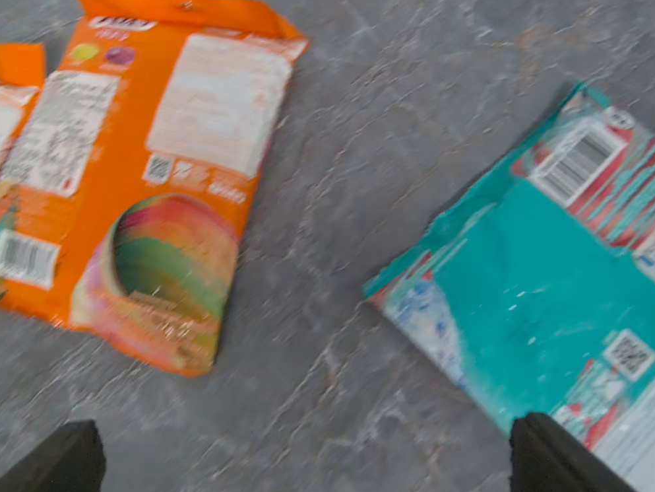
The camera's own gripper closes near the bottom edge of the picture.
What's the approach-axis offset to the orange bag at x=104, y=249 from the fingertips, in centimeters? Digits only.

11

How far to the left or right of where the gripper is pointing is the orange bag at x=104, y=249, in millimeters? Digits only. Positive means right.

-91

